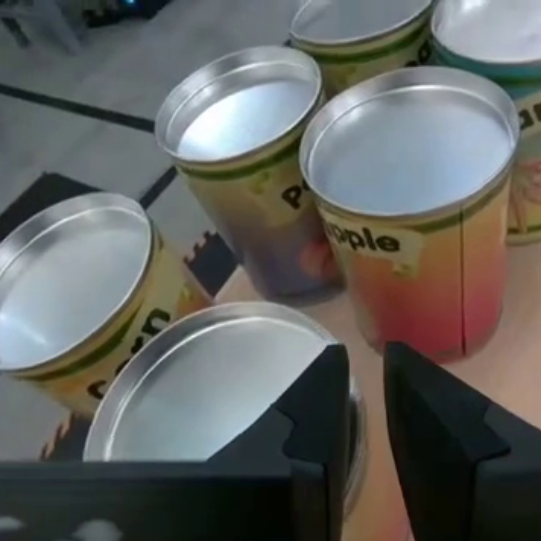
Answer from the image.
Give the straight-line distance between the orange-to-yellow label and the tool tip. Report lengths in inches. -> 2.3
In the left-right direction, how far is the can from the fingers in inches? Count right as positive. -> -1.6
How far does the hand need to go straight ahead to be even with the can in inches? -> 0.7
